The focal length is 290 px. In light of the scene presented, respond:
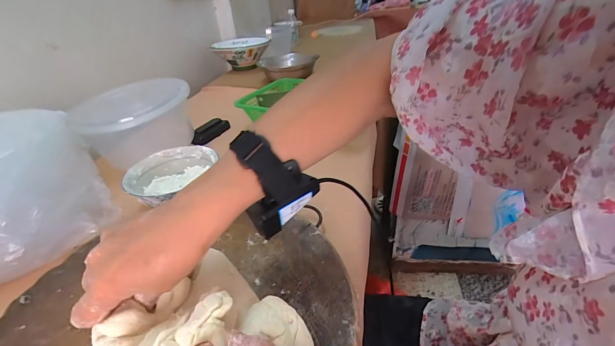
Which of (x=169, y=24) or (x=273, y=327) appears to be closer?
(x=273, y=327)

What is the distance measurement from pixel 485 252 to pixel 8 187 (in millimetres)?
1253

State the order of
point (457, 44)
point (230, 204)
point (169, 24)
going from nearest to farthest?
point (457, 44)
point (230, 204)
point (169, 24)

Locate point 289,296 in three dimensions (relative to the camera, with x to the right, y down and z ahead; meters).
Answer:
(-0.019, 0.125, 0.297)

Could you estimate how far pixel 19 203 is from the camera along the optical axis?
36.6 cm

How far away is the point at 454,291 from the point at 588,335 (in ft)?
3.56

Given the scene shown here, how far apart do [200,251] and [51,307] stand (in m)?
0.21

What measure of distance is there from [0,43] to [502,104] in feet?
2.65

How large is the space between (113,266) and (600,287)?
0.30 m

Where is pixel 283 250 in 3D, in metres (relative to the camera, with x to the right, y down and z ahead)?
(-0.029, 0.092, 0.350)

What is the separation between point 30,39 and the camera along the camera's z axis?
58.7 cm

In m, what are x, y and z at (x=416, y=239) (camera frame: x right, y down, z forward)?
(0.402, 0.245, 1.080)

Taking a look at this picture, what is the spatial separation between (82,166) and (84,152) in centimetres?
2.7

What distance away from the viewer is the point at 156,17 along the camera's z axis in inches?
44.64

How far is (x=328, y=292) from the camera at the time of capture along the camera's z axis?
0.979 ft

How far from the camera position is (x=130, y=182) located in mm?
474

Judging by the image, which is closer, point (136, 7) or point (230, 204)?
point (230, 204)

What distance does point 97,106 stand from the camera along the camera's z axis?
57.9 centimetres

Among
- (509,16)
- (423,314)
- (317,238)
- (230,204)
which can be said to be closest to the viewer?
(509,16)

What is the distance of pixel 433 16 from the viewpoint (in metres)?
0.20

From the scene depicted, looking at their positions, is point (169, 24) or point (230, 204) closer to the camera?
point (230, 204)

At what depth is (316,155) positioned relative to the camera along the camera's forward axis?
256 millimetres

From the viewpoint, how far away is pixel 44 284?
32.8cm
